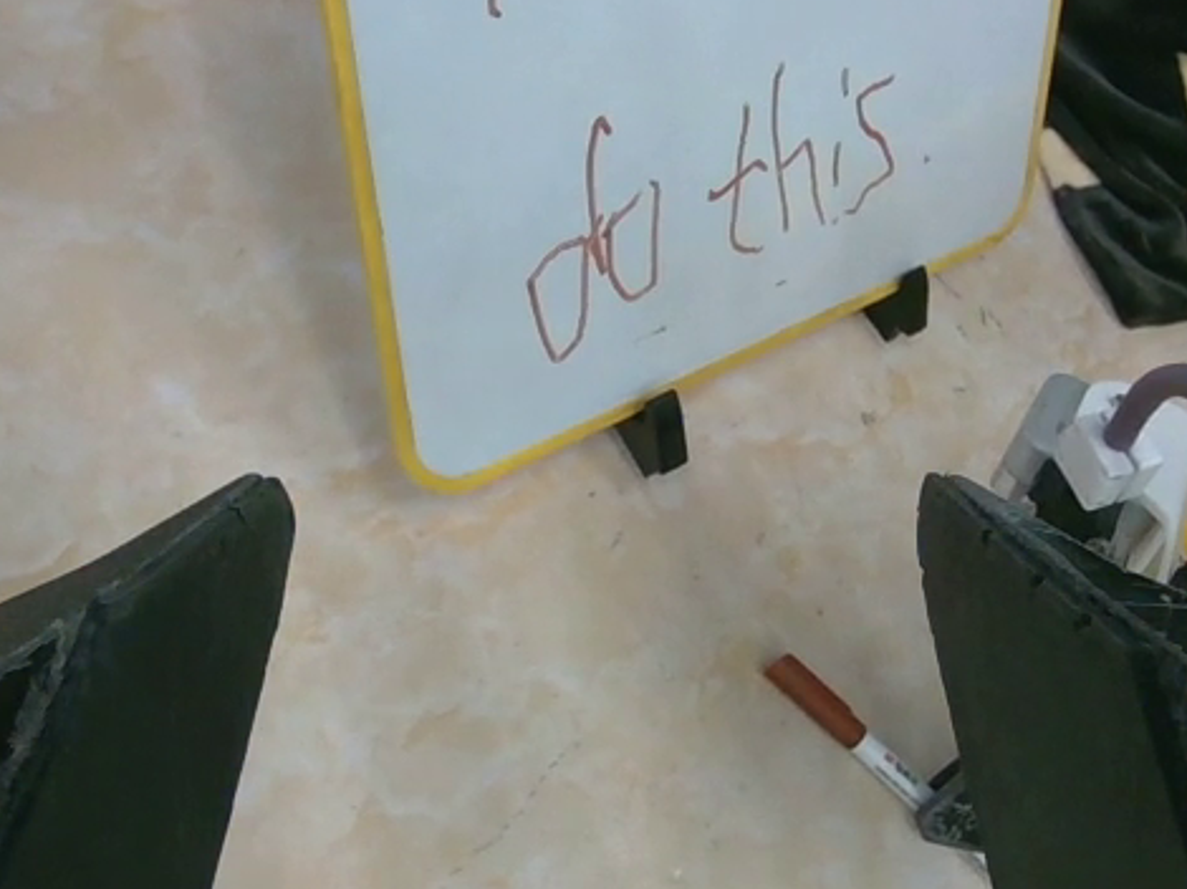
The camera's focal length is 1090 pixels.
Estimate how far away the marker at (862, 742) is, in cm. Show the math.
Real size ≈ 7.5 cm
Edge pixels: (776, 662), (926, 802)
Size in pixels = √((926 - 776)² + (802 - 662)²) = 205 px
Distance from the camera = focal length · real size / size in pixels = 1090 · 7.5 / 205 = 39.9 cm
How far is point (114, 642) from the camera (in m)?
0.096
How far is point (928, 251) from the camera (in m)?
0.497
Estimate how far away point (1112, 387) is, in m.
0.303
